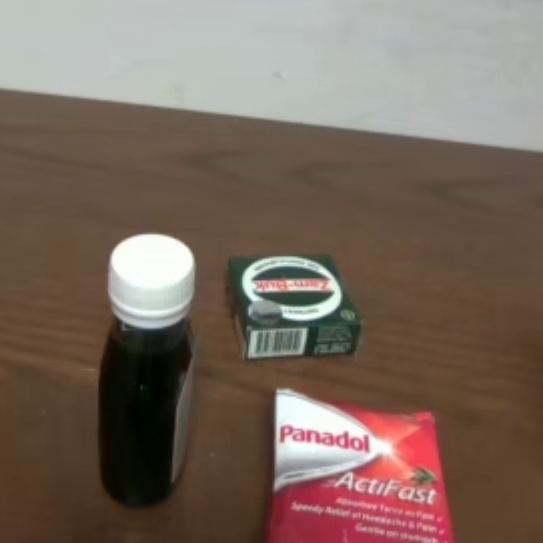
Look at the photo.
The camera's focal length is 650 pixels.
Do you know how wide the bottle is?
[A] 3.4 cm [B] 1.7 cm [C] 6.7 cm
Answer:
A
how far away is the packet at pixel (361,521) from the camera in this shot
[A] 23.4 cm [B] 5.5 cm [C] 11.4 cm
Answer:
A
How far does the bottle lie from the point of view of this shot?
[A] 34.6 cm [B] 22.9 cm [C] 52.3 cm
Answer:
B
what's the real distance the bottle at pixel (147,363) to the packet at pixel (361,521)
[A] 9.7 cm [B] 19.1 cm
Answer:
A
